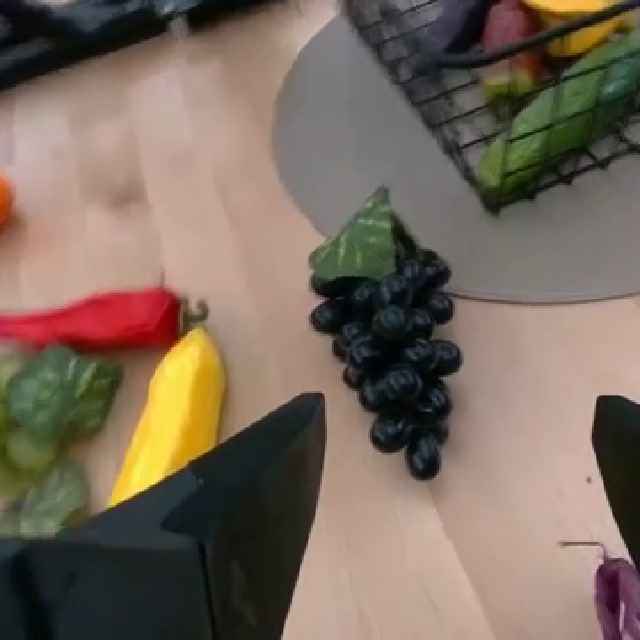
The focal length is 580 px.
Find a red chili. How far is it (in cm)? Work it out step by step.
Position in the image: (120, 319)
Edges: (83, 300), (84, 349)
Size in pixels = sqrt((84 - 83)**2 + (349 - 300)**2) = 49 px
True size ~ 2.7 cm
Distance = focal length * true size / size in pixels = 580 * 2.7 / 49 = 32.0 cm
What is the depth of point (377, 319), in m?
0.253
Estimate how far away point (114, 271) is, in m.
0.369
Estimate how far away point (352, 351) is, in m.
0.262
